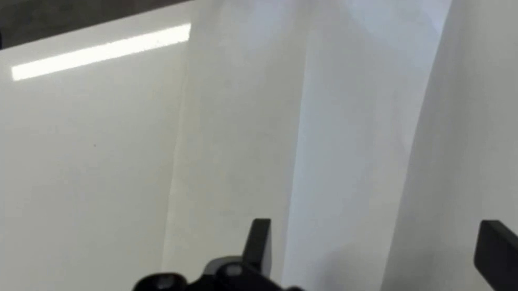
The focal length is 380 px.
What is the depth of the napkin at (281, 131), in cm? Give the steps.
Actual span ≈ 14.1 cm
Edge pixels: (182, 108), (408, 161)
Span in pixels = √((408 − 182)² + (161 − 108)²) = 232 px
Depth = focal length × actual span ÷ span in pixels = 380 × 14.1 ÷ 232 = 23.1 cm
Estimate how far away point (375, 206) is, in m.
0.21
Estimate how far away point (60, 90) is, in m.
0.26
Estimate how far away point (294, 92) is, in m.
0.22
